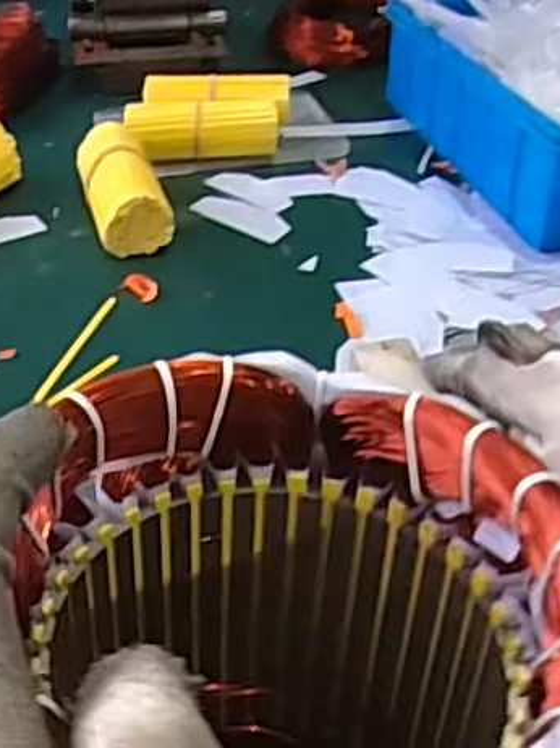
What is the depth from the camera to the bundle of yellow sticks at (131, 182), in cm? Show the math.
Edges: (101, 122), (146, 255)
Physical span across the view ≈ 9.3 cm
Span in the image = √((146 - 101)² + (255 - 122)²) = 140 px
Focal length ≈ 980 px
Depth = focal length · physical span / span in the image = 980 · 9.3 / 140 = 65.1 cm
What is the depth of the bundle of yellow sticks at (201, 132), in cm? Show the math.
Edges: (123, 125), (280, 121)
Physical span across the view ≈ 11.4 cm
Span in the image = √((280 - 123)² + (125 - 121)²) = 157 px
Depth = focal length · physical span / span in the image = 980 · 11.4 / 157 = 71.2 cm
